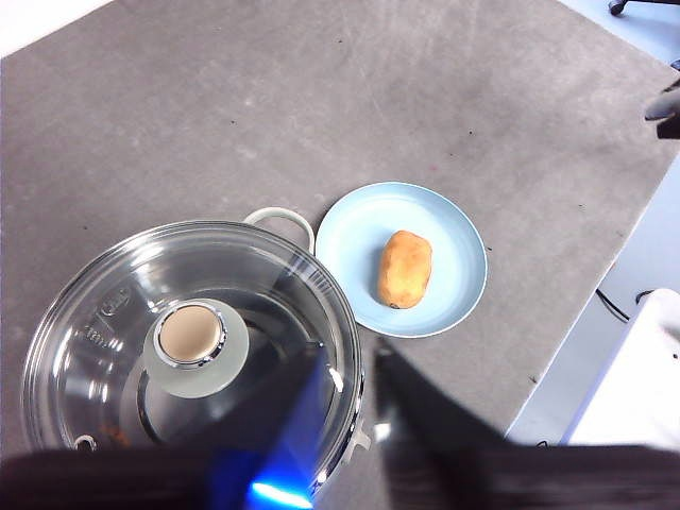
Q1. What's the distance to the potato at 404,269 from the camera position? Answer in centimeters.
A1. ~51.1 cm.

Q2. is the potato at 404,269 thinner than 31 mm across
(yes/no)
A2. No.

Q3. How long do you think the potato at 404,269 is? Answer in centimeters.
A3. ~8.5 cm.

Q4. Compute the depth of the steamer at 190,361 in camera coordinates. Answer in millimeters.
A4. ~313 mm.

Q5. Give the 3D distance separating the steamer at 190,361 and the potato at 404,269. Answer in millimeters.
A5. ~261 mm.

